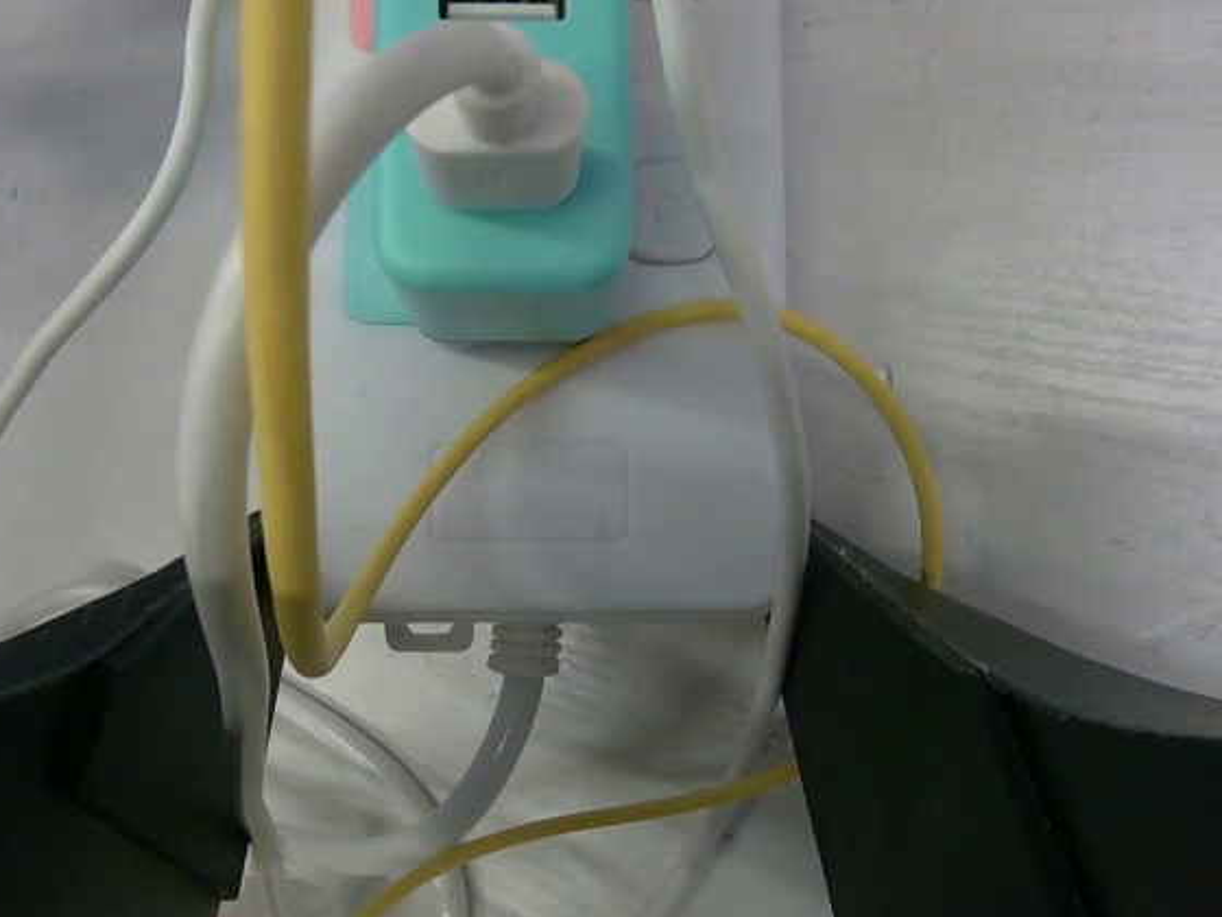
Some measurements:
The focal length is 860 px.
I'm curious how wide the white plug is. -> 1.7 centimetres
